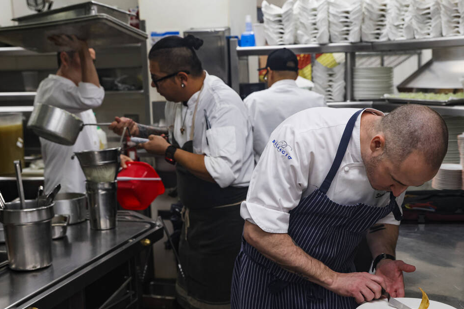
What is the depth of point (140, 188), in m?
2.615
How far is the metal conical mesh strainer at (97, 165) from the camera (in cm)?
237.1
